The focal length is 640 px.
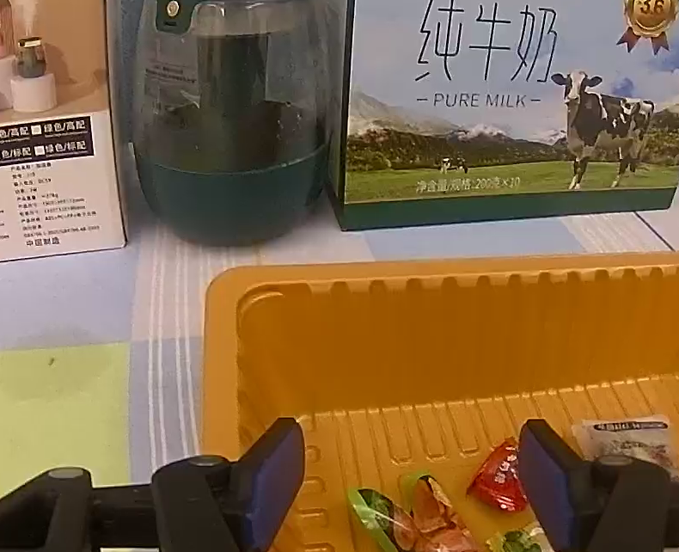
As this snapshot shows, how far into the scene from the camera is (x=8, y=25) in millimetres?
299

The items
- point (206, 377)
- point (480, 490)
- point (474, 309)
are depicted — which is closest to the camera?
point (206, 377)

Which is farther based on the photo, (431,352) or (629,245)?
(629,245)

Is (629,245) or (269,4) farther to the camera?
(629,245)

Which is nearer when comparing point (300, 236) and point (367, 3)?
point (367, 3)

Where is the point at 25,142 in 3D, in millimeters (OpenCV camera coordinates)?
(-186, -77, 340)

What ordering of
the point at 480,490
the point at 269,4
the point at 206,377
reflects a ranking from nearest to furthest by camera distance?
the point at 206,377, the point at 480,490, the point at 269,4

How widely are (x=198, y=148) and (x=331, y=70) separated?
0.09 metres

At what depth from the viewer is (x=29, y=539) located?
3.31 inches

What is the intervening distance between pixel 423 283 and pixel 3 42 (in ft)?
0.86

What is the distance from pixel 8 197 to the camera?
355 millimetres

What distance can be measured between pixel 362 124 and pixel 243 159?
0.247 ft

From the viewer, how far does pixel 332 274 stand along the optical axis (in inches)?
10.34

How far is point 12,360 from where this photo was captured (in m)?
0.31

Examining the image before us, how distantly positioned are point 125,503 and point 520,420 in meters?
0.23

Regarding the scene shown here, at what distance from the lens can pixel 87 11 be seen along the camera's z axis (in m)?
0.31

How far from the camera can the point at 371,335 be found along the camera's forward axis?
273mm

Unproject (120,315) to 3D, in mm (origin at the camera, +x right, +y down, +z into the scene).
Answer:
(-123, 22, 344)

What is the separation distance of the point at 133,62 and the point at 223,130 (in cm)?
7.2

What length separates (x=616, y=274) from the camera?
0.903ft

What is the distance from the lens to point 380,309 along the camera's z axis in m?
0.27

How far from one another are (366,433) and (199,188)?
17.7 centimetres

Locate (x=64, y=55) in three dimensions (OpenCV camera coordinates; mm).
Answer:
(-156, -121, 319)
